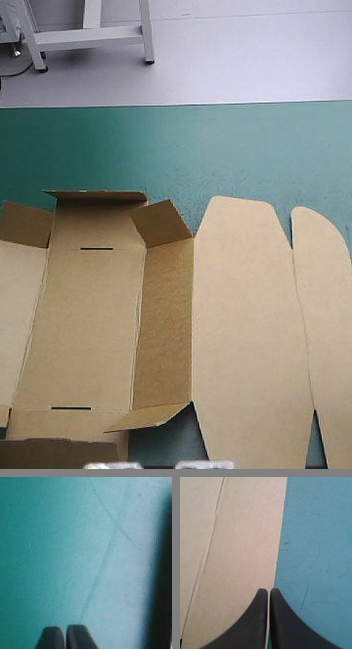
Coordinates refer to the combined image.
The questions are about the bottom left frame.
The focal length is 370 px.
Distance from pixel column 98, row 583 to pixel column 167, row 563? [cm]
Roughly 6.3 centimetres
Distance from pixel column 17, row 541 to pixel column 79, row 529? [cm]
Roughly 5.5 centimetres
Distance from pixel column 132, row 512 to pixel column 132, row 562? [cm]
Roughly 4.5 centimetres
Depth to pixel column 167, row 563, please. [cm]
Roughly 33.0 centimetres
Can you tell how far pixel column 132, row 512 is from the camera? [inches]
Roughly 13.1 inches
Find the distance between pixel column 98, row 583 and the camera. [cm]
Roughly 31.9 centimetres
